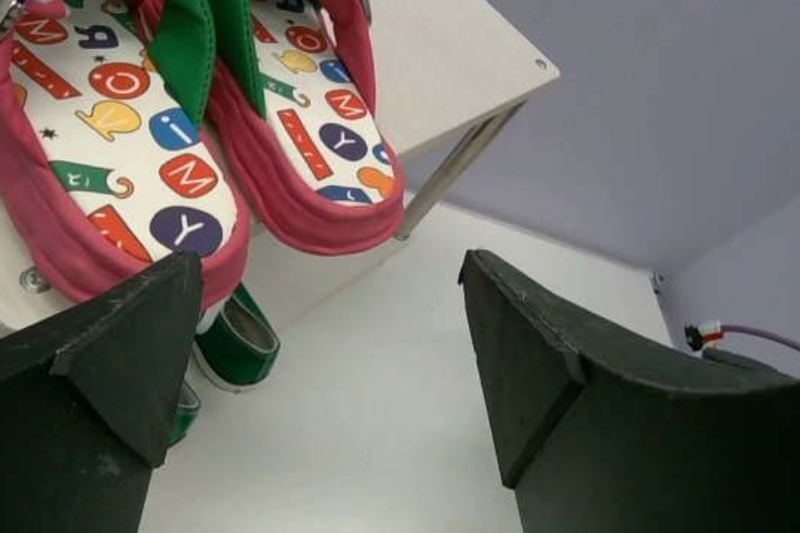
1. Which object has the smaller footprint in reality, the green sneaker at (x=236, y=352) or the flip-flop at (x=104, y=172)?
The green sneaker.
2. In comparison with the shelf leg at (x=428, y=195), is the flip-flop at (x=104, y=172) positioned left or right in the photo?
Left.
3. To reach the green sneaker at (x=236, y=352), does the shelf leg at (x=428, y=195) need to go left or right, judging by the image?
Left.
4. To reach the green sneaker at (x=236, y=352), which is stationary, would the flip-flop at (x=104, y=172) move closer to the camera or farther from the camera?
Farther.
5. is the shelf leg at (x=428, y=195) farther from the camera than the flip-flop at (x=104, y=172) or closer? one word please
Farther.
